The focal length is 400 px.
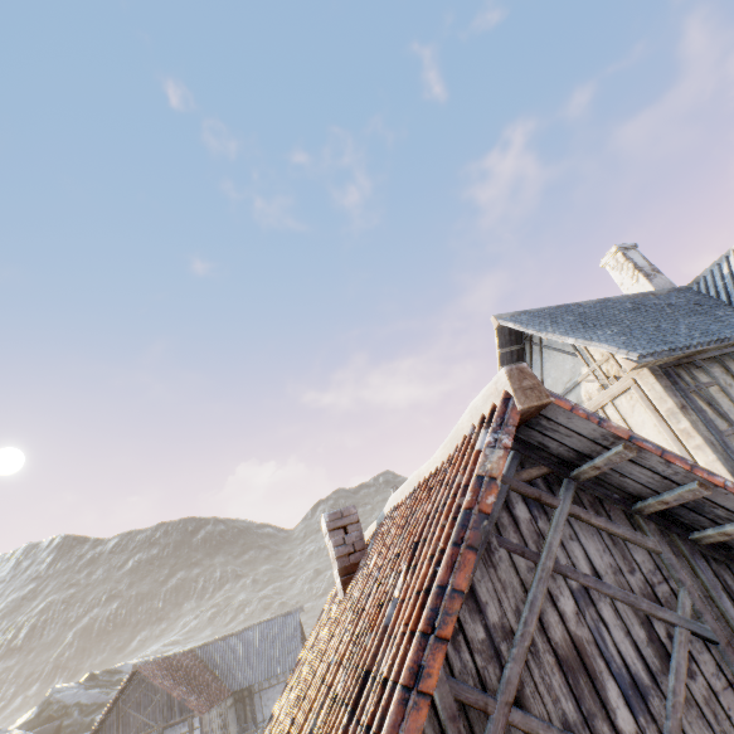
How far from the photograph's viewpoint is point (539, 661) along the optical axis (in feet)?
8.15

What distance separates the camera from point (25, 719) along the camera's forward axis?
1319 inches

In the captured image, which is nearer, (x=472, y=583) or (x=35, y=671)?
(x=472, y=583)

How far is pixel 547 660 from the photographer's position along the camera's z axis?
8.19 ft

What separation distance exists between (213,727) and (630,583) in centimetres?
2675

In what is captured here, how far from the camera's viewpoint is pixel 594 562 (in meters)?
2.88

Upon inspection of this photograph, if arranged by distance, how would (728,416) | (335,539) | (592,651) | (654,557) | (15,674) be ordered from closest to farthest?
(592,651) → (654,557) → (335,539) → (728,416) → (15,674)

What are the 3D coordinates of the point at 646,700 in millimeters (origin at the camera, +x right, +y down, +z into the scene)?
(1701, 2031, 2476)

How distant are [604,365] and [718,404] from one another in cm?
195

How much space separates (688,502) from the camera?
286 centimetres

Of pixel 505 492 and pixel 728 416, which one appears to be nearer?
pixel 505 492

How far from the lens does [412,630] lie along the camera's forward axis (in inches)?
82.1

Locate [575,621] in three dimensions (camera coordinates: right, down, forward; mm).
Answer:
(1362, 1658, 2646)

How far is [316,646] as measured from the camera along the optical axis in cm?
589

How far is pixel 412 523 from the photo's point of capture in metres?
3.64

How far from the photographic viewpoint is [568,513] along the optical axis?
3003 mm

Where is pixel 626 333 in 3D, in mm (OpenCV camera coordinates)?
(5488, -716, 8505)

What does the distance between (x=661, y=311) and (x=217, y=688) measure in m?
29.4

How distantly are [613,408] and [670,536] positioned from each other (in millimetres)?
5997

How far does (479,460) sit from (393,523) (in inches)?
109

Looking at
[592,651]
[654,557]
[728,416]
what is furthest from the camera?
[728,416]

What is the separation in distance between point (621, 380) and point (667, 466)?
251 inches

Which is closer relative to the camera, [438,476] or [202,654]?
[438,476]
